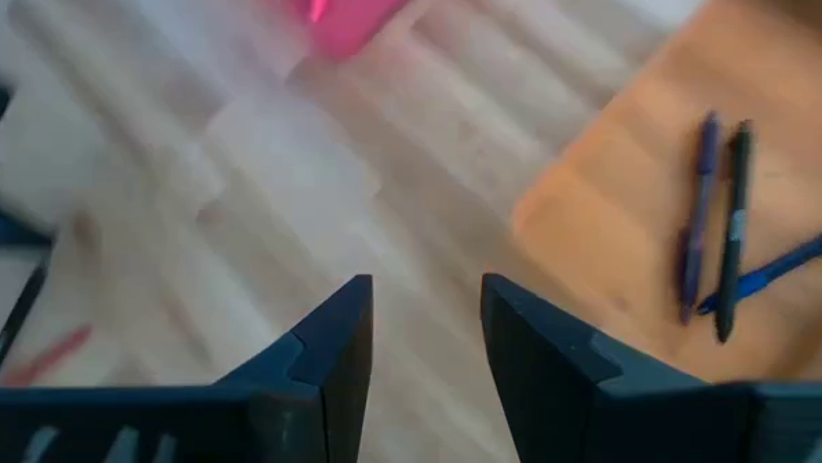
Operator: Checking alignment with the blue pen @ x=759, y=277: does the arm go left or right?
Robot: Right.
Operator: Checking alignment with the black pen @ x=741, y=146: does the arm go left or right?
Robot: Right.
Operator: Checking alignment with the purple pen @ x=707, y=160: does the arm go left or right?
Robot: Right.
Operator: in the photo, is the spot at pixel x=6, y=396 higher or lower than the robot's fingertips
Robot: Lower.
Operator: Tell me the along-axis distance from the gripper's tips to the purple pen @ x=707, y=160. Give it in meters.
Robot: 0.185 m.
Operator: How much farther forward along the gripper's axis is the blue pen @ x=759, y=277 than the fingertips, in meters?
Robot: 0.146 m.
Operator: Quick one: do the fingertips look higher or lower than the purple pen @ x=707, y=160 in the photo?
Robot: Lower.
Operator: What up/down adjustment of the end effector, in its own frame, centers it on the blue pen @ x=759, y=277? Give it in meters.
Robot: Down 0.075 m.
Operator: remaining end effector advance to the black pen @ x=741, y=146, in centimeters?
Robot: 18.8 cm.
